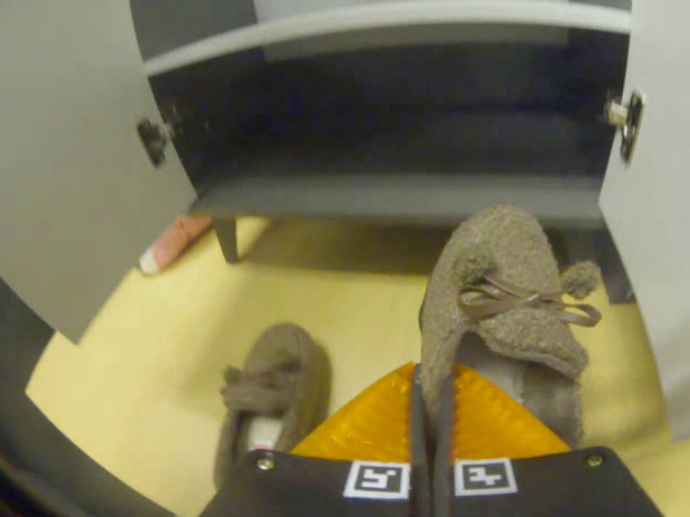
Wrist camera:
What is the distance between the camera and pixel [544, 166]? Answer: about 33.7 cm
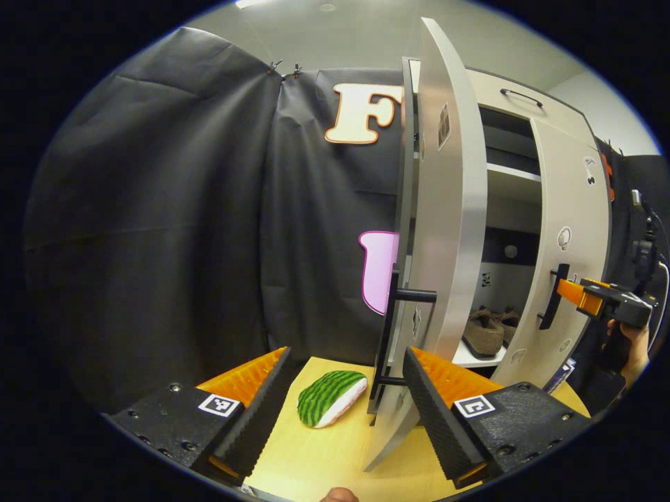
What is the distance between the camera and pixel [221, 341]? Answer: about 46.1 cm
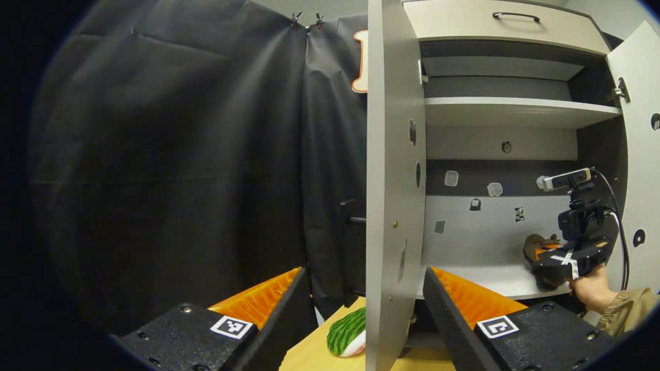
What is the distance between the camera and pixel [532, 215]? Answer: about 43.2 cm
